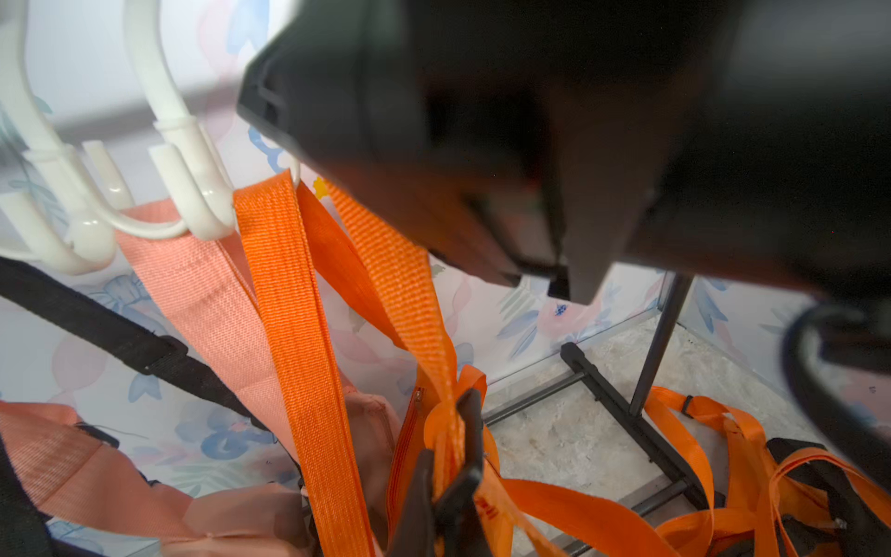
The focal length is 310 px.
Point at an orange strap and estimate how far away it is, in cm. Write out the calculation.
Position in the image: (267, 210)
Edge pixels: (278, 376), (335, 362)
Span in pixels = √((335 − 278)² + (376 − 362)²) = 59 px
Actual span ≈ 2.9 cm
Distance from the camera = focal length × actual span ÷ span in pixels = 310 × 2.9 ÷ 59 = 15.2 cm
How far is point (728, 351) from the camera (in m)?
0.553
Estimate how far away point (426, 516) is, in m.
0.067
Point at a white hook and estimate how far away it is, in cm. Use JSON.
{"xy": [75, 258], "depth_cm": 13.2}
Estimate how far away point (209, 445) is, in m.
0.460
